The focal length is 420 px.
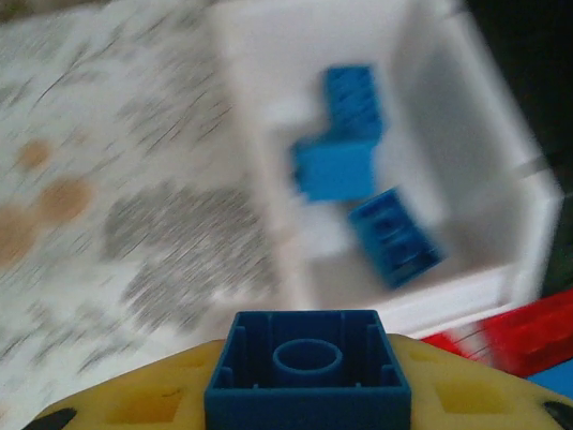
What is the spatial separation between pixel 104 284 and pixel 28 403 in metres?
0.07

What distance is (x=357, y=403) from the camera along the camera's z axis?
6.5 cm

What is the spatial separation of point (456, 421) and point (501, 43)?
0.20 metres

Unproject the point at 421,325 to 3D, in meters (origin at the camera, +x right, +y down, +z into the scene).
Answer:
(0.065, 0.053, 0.201)

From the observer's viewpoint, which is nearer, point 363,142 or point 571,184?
point 571,184

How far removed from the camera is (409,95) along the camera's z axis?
10.30 inches

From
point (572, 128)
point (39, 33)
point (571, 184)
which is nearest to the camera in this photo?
point (571, 184)

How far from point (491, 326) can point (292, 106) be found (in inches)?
6.90

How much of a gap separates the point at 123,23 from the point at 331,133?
175 millimetres

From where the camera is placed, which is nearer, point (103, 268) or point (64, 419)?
point (64, 419)

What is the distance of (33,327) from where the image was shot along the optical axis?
233 millimetres

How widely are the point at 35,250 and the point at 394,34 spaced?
0.25 metres

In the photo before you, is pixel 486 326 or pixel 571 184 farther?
pixel 486 326

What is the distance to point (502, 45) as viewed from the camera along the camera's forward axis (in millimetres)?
197

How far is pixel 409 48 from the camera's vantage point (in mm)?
244

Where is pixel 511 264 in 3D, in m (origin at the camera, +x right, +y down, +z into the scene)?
(0.109, 0.024, 0.198)

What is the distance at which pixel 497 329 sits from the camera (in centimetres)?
21.0

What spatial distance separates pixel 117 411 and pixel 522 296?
0.20m

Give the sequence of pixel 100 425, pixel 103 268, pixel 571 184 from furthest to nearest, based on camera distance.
pixel 103 268 → pixel 571 184 → pixel 100 425

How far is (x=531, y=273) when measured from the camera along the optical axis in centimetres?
19.5

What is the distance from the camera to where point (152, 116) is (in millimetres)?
273

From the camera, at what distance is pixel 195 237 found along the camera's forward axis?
24.8 centimetres

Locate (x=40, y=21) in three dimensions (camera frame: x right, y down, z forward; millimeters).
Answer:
(-175, -137, 296)
